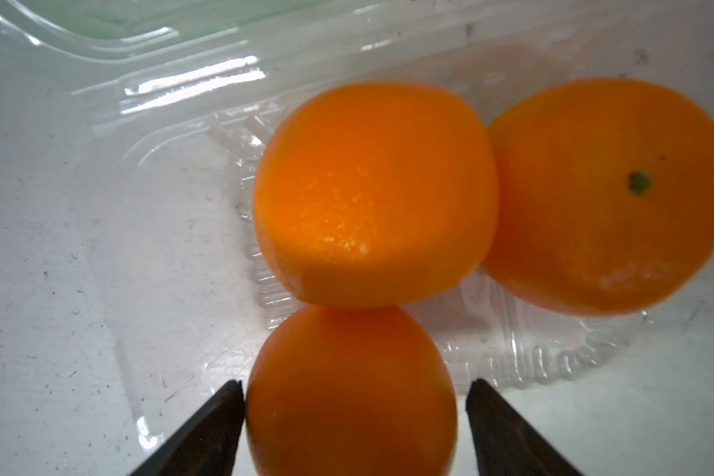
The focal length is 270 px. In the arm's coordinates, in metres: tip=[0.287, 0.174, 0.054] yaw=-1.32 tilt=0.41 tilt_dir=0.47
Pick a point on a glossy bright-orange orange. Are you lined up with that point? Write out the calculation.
Glossy bright-orange orange: pixel (376, 192)
Going straight down, the gripper lands at: (366, 338)
Gap right in the picture: about 0.006 m
Gap up in the picture: about 0.063 m
Picture right, in the arm's axes = (cos(yaw), sin(yaw)) = (cos(-1.32), sin(-1.32)) = (0.248, -0.969)
Picture up, in the arm's axes = (-sin(yaw), cos(yaw)) = (0.969, 0.248)
Move = gap right * picture right + gap up * picture up = 0.006 * (0.248, -0.969) + 0.063 * (0.969, 0.248) = (0.063, 0.010) m
Target = tip + move = (0.287, 0.174) + (0.063, 0.010) = (0.350, 0.184) m
Distance to move = sqrt(0.063^2 + 0.010^2) = 0.064 m
Lined up (within 0.02 m)? 0.064 >= 0.02, so no
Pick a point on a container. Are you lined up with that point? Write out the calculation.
Container: pixel (187, 83)
Going straight down, the gripper lands at: (366, 338)
Gap right in the picture: about -0.089 m
Gap up in the picture: about 0.119 m
Picture right, in the arm's axes = (cos(yaw), sin(yaw)) = (cos(-1.32), sin(-1.32)) = (0.248, -0.969)
Picture up, in the arm's axes = (-sin(yaw), cos(yaw)) = (0.969, 0.248)
Move = gap right * picture right + gap up * picture up = -0.089 * (0.248, -0.969) + 0.119 * (0.969, 0.248) = (0.093, 0.116) m
Target = tip + move = (0.287, 0.174) + (0.093, 0.116) = (0.380, 0.290) m
Distance to move = sqrt(0.093^2 + 0.116^2) = 0.149 m
Lined up (within 0.02 m)? 0.149 >= 0.02, so no
